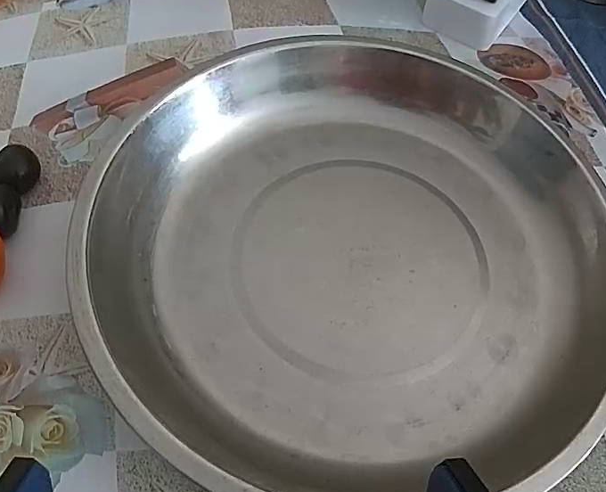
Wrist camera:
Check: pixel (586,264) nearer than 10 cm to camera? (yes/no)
no
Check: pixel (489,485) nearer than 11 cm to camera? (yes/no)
no
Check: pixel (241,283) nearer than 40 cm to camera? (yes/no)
yes
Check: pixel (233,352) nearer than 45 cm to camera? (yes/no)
yes
